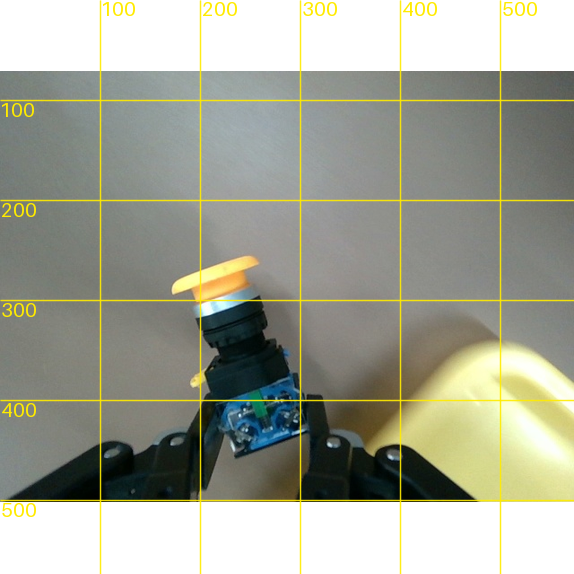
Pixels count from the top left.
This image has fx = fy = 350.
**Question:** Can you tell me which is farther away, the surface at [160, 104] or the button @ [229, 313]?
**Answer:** the surface at [160, 104]

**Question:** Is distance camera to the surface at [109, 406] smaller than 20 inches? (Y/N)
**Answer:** Y

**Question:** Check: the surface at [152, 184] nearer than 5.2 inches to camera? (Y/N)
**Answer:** N

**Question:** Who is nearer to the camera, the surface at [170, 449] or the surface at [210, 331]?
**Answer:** the surface at [170, 449]

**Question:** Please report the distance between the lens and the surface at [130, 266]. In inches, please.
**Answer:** 8.6 inches

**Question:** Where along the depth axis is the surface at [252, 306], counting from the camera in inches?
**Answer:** 5.6 inches

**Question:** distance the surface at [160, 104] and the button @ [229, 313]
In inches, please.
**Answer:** 5.9 inches

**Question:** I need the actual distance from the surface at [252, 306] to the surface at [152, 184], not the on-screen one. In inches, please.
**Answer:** 4.8 inches

